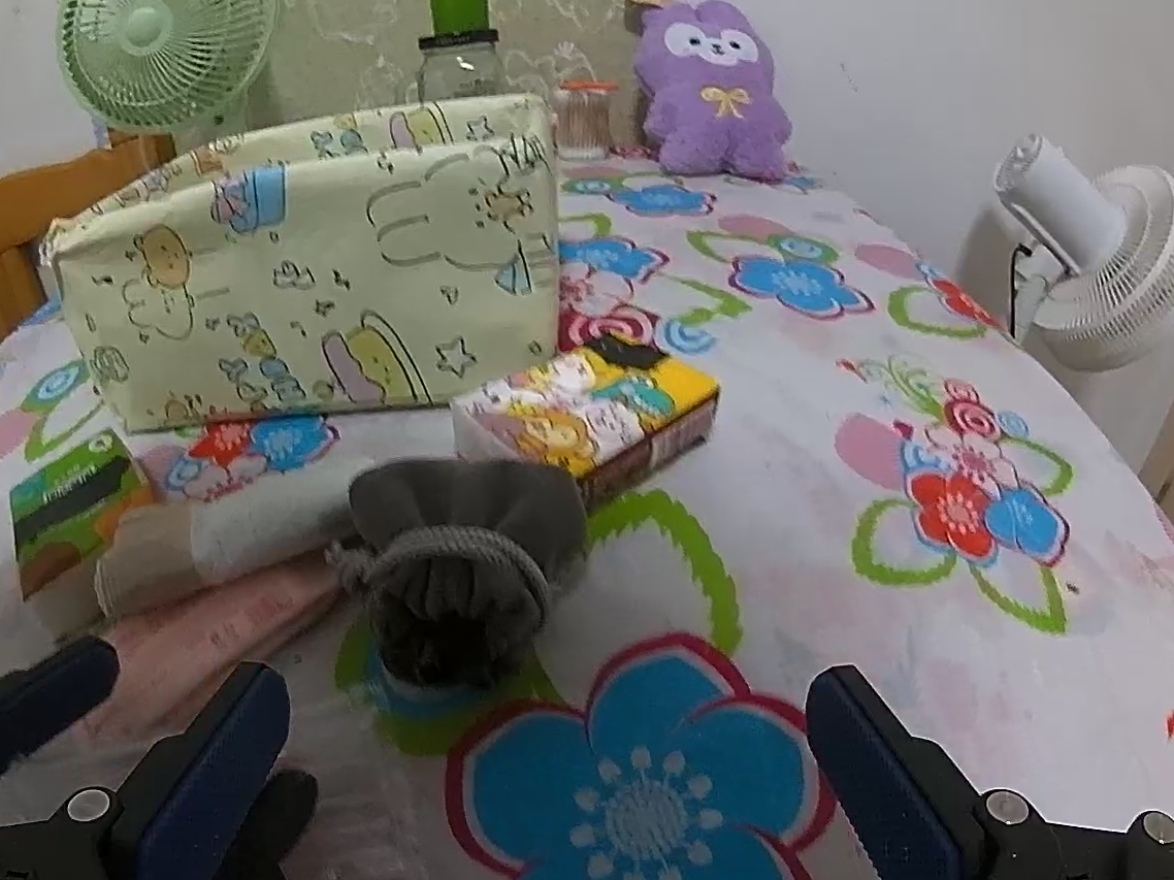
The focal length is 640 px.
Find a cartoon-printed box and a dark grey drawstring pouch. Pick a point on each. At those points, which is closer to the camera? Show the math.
Cartoon-printed box: at (376, 256), depth ~ 19.0 cm
Dark grey drawstring pouch: at (467, 554), depth ~ 12.8 cm
Compare the depths: 12.8 < 19.0
Answer: dark grey drawstring pouch
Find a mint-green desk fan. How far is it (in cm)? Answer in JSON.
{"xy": [169, 8], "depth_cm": 32.4}
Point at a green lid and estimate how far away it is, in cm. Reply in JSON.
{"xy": [456, 4], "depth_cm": 42.3}
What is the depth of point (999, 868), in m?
0.050
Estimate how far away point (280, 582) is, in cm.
16.0
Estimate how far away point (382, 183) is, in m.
0.174
